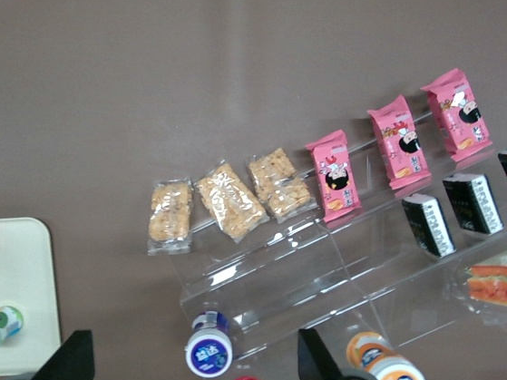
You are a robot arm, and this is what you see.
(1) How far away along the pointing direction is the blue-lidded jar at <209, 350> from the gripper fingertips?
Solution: 24.0 cm
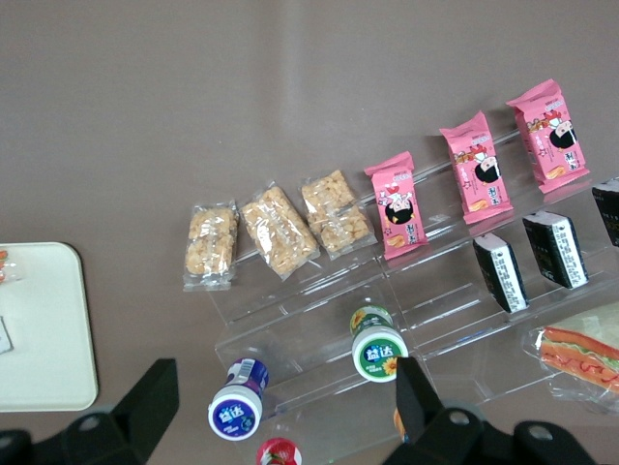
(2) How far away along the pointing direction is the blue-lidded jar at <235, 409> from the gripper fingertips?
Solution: 21.2 cm
